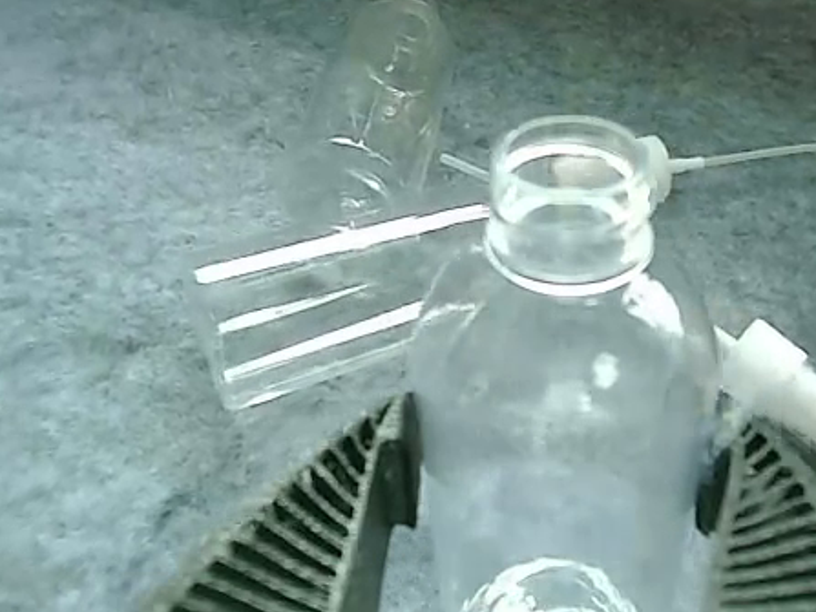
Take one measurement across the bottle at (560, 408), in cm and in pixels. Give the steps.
True size ~ 4.1 cm
Edges: (418, 408), (714, 408)
Size in the image = 714 - 418 = 296 px
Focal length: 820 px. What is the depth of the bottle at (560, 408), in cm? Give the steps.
Depth = focal length * true size / size in the image = 820 * 4.1 / 296 = 11.4 cm
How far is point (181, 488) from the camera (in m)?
0.20
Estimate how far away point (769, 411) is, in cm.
22.8
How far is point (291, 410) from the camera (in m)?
0.22
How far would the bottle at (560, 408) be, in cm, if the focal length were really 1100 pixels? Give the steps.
Depth = focal length * true size / size in the image = 1100 * 4.1 / 296 = 15.2 cm
